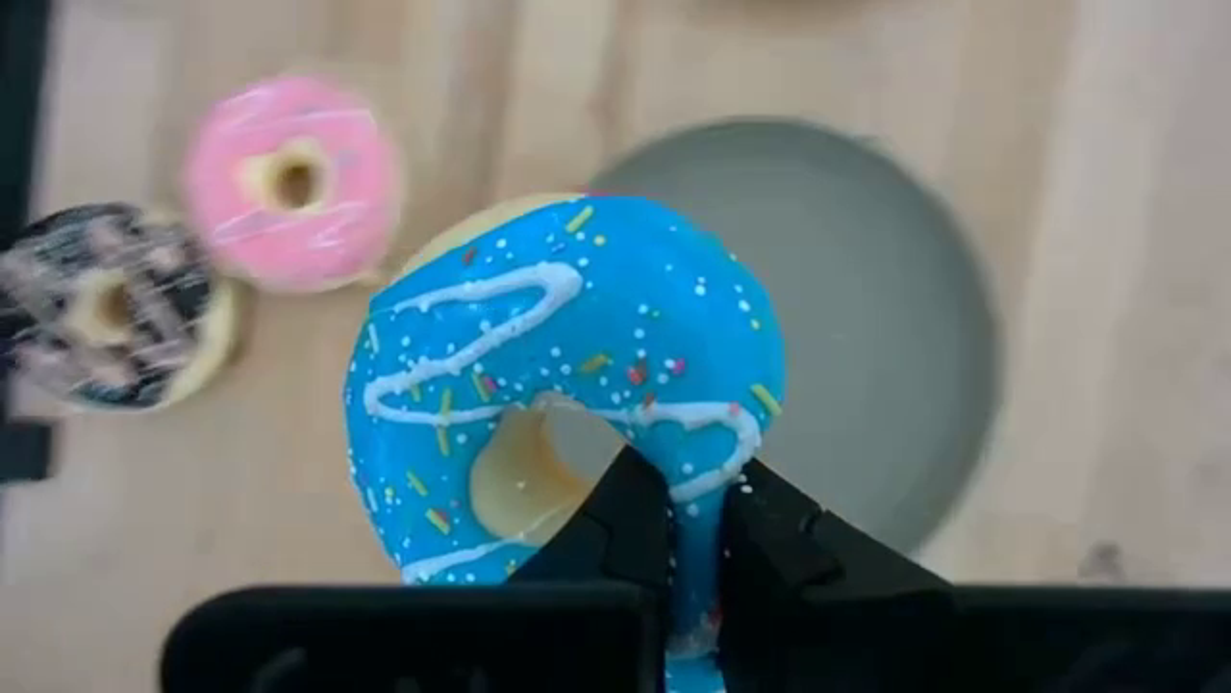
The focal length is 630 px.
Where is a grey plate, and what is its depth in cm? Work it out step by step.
Location: (835, 228)
Opposite edges: (723, 124), (957, 499)
Span in the image = √((957 − 723)² + (499 − 124)²) = 442 px
Physical span ≈ 18.1 cm
Depth = focal length × physical span / span in the image = 630 × 18.1 / 442 = 25.8 cm
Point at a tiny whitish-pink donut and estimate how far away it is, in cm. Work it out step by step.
Location: (304, 249)
Opposite edges: (291, 77), (291, 289)
Span in the image = 289 − 77 = 212 px
Physical span ≈ 7.8 cm
Depth = focal length × physical span / span in the image = 630 × 7.8 / 212 = 23.2 cm
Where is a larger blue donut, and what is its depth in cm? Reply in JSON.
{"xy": [597, 305], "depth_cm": 8.4}
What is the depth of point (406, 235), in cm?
25.5
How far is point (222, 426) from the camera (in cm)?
25.7
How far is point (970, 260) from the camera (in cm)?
26.2
